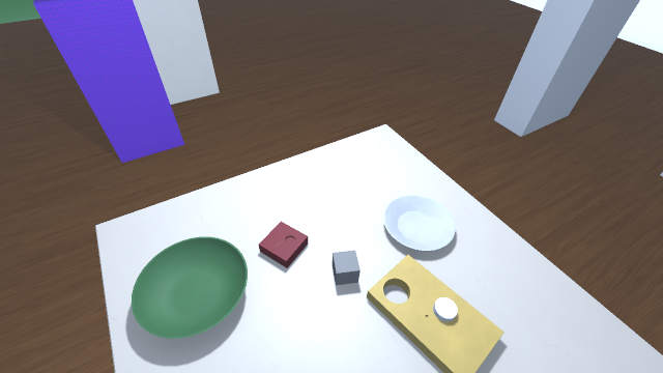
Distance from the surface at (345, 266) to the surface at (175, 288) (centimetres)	29 cm
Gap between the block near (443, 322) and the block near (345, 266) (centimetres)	3 cm
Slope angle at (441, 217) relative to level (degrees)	32 deg
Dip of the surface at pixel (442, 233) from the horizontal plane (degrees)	31 deg
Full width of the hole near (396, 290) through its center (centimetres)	4 cm
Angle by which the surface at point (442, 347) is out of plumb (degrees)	90 deg
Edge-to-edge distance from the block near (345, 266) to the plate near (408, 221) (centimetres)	9 cm
